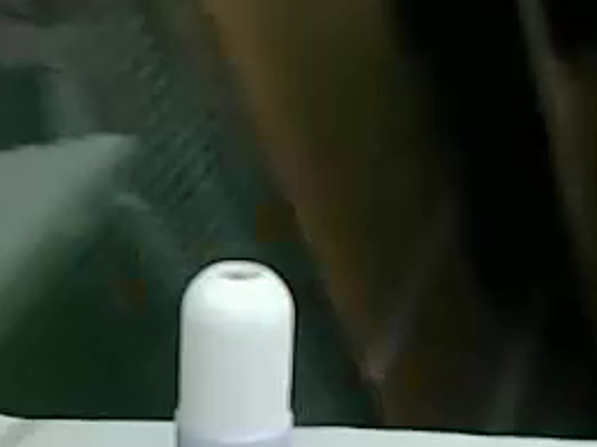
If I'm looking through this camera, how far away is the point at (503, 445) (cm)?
Approx. 56.9 centimetres
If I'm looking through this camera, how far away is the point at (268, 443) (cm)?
Approx. 12.3 centimetres
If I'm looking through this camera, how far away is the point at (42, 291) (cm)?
Approx. 106.2 centimetres
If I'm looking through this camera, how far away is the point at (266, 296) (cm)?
Approx. 12.0 centimetres
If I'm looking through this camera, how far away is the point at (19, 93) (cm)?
Approx. 107.7 centimetres
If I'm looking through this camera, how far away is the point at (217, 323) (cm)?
Approx. 11.9 centimetres
